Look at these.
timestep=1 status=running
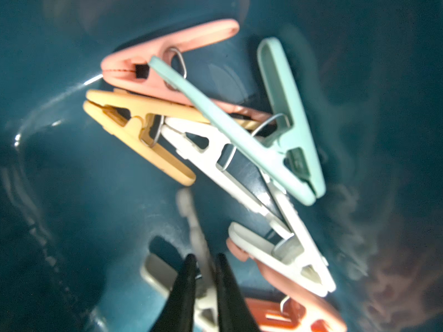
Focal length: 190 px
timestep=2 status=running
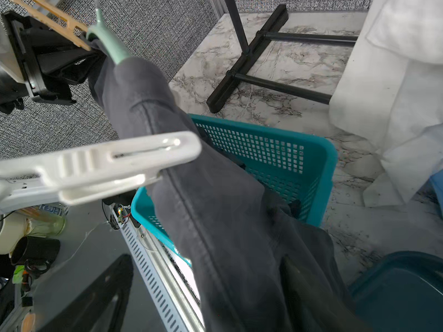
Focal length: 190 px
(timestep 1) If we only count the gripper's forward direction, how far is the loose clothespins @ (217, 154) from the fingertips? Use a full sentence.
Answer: Along the tool axis, the loose clothespins @ (217, 154) sit beyond the tool tip by 12 mm.
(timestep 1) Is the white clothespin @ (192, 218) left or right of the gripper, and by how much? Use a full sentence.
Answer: Laterally, the white clothespin @ (192, 218) lies away from the gripper tips by 8 mm left.
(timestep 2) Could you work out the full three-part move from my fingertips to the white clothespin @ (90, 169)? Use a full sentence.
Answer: Reaching the white clothespin @ (90, 169) means the fingers travel 42 mm left, 56 mm up and 5 mm back.
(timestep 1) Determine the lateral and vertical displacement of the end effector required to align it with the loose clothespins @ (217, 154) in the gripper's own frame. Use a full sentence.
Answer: In the plane perpendicular to the gripper's axis, the tool must move to align with the loose clothespins @ (217, 154) by 4 mm right and 54 mm up.
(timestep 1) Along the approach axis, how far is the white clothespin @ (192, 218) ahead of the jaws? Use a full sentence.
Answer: Depth-wise, along the approach, the white clothespin @ (192, 218) lies in front of the fingers by 14 mm.
